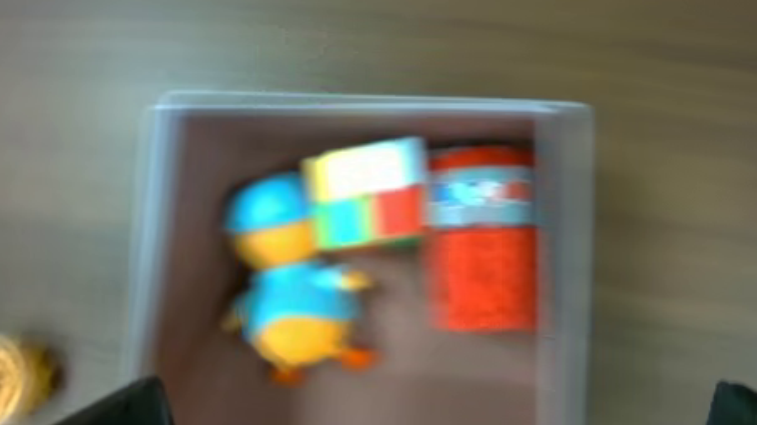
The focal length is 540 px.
Determine the length of the red toy. In cm, please. Number only. -> 8.9
What width must the gripper clear to close on the colour-tiled cube at column 365, row 177? In cm, please. Number only. -> 6.0
Find the distance between the colour-tiled cube at column 365, row 177 and the camera. In cm, please. Number only. -> 28.0
How wide do my fingers need to spread to hold the red toy? In cm, please. Number only. -> 5.1
